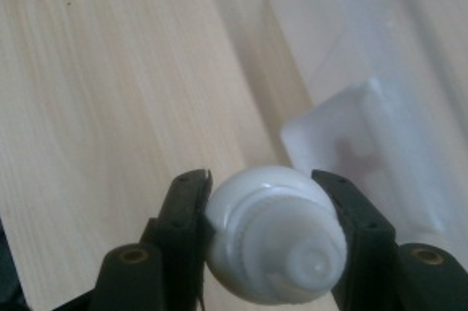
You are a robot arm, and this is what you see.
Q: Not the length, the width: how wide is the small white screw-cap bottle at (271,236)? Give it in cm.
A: Approx. 2.9 cm
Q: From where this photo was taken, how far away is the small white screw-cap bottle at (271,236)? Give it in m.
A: Approx. 0.070 m
